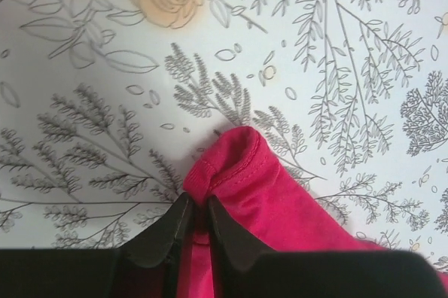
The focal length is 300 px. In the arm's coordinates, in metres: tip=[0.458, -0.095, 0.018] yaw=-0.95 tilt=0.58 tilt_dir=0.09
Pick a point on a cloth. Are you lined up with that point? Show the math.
Cloth: at (239, 170)
Where the gripper would land: (198, 201)
Gap right in the image ≈ 0.022 m
Gap up in the image ≈ 0.014 m
Image right, in the arm's axes = (cos(yaw), sin(yaw)) = (cos(-0.95), sin(-0.95)) = (0.582, -0.813)
Image up, in the arm's axes = (-sin(yaw), cos(yaw)) = (0.813, 0.582)
Move = gap right · image right + gap up · image up = 0.022 · (0.582, -0.813) + 0.014 · (0.813, 0.582) = (0.024, -0.010) m
New position = tip + move = (0.458, -0.095) + (0.024, -0.010) = (0.482, -0.105) m
Distance to move = √(0.024² + (-0.010)²) = 0.026 m
Lined up (within 0.02 m)? 0.026 ≥ 0.02, so no
